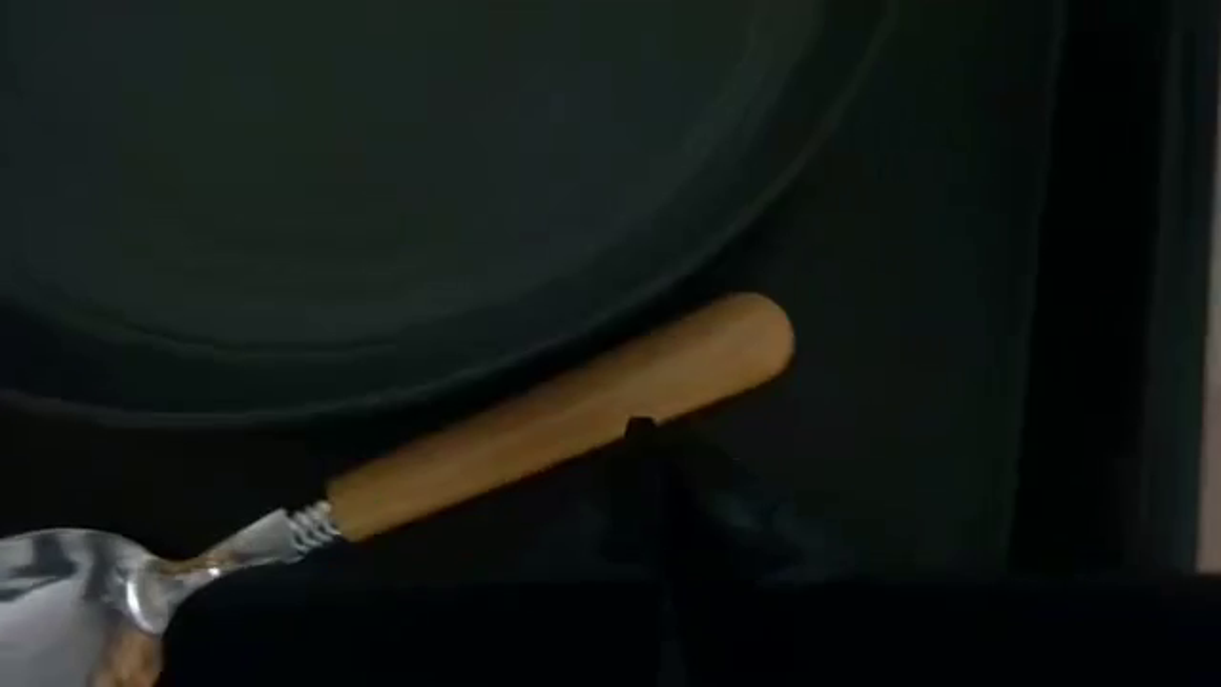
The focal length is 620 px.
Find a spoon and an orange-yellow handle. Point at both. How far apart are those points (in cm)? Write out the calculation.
Spoon: pixel (90, 592), depth ≈ 12.0 cm
Orange-yellow handle: pixel (710, 355), depth ≈ 12.2 cm
Gap across the image ≈ 13.0 cm
Depth gap = 12.2 - 12.0 = 0.2 cm
Straight-line distance = √(gap across the image² + depth gap²) = √(13.0² + 0.2²) = 13.0 cm
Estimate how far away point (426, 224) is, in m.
0.137
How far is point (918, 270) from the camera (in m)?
0.140
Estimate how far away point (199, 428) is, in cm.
12.3
